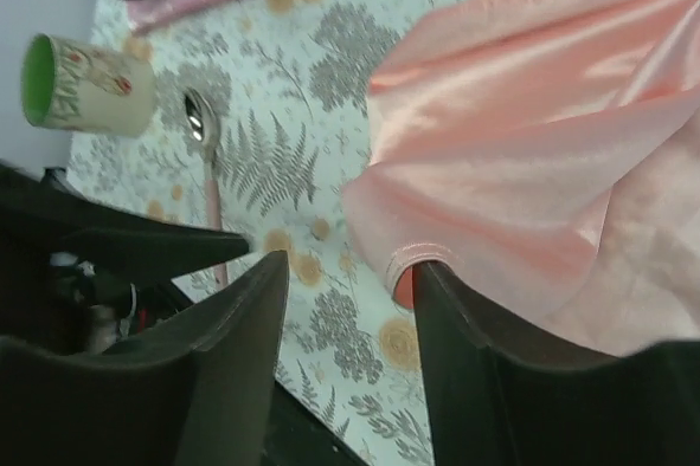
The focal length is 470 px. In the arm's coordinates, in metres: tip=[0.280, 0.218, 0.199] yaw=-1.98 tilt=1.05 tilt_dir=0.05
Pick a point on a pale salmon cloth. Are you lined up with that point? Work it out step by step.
Pale salmon cloth: pixel (551, 111)
Where the gripper would land if it went straight down: (473, 243)
Offset right in the image ~ 0.021 m
Offset up in the image ~ 0.073 m
Image right, in the arm's axes = (cos(yaw), sin(yaw)) = (cos(-1.98), sin(-1.98)) = (-0.398, -0.917)
Image up, in the arm's axes = (-sin(yaw), cos(yaw)) = (0.917, -0.398)
Move = offset right * image right + offset up * image up = 0.021 * (-0.398, -0.917) + 0.073 * (0.917, -0.398) = (0.059, -0.048) m
Goal = tip + move = (0.280, 0.218) + (0.059, -0.048) = (0.339, 0.170) m
Length of the move = sqrt(0.059**2 + (-0.048)**2) = 0.076 m
Lined up (within 0.02 m)? 0.076 >= 0.02, so no
